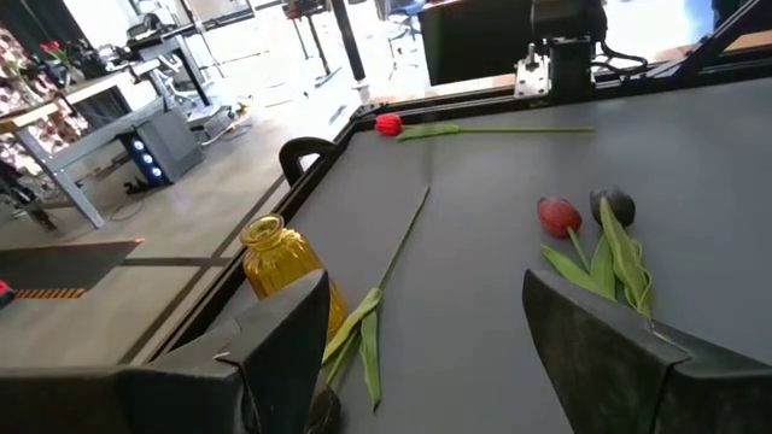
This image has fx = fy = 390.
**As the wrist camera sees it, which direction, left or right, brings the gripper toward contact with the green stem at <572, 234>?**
Right

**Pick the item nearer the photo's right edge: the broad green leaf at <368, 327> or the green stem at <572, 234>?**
The green stem

